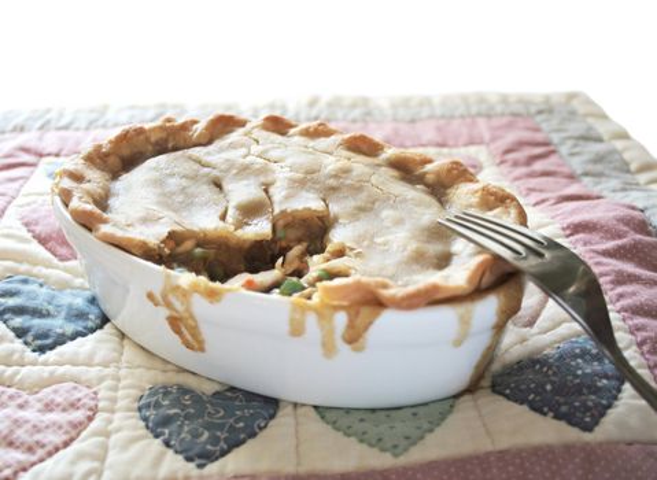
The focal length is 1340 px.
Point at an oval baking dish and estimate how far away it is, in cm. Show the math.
Position in the image: (296, 336)
Endpoints: (91, 287), (482, 369)
Span in pixels = √((482 − 91)² + (369 − 287)²) = 400 px
True span ≈ 15.8 cm
Depth = focal length × true span ÷ span in pixels = 1340 × 15.8 ÷ 400 = 52.9 cm
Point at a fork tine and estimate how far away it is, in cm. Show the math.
Position in the image: (502, 231)
Endpoints: (453, 213), (545, 254)
Span in pixels = √((545 − 453)² + (254 − 213)²) = 101 px
True span ≈ 4.1 cm
Depth = focal length × true span ÷ span in pixels = 1340 × 4.1 ÷ 101 = 54.4 cm
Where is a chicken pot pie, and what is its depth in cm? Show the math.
Position in the image: (285, 210)
Endpoints: (59, 173), (524, 222)
Span in pixels = √((524 − 59)² + (222 − 173)²) = 468 px
True span ≈ 20.5 cm
Depth = focal length × true span ÷ span in pixels = 1340 × 20.5 ÷ 468 = 58.7 cm
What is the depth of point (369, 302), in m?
0.510
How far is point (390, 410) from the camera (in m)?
0.539
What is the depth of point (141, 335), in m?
0.569
